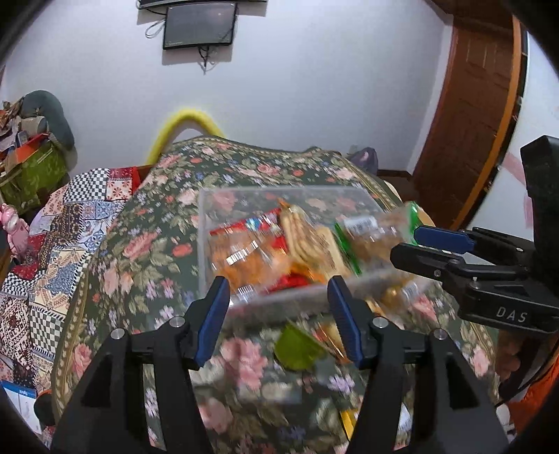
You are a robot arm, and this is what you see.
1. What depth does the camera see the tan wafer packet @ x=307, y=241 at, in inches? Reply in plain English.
The camera is separated from the tan wafer packet @ x=307, y=241 by 8.5 in.
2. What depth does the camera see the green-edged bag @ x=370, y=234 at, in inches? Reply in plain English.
The camera is separated from the green-edged bag @ x=370, y=234 by 8.4 in.
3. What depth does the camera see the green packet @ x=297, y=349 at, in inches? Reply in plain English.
The camera is separated from the green packet @ x=297, y=349 by 6.7 in.
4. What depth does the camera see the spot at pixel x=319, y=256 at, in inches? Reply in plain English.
The camera is separated from the spot at pixel x=319, y=256 by 8.5 in.
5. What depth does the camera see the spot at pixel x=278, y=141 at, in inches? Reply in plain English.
The camera is separated from the spot at pixel x=278, y=141 by 56.8 in.
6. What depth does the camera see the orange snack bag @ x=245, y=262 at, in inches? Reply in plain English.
The camera is separated from the orange snack bag @ x=245, y=262 by 6.4 in.
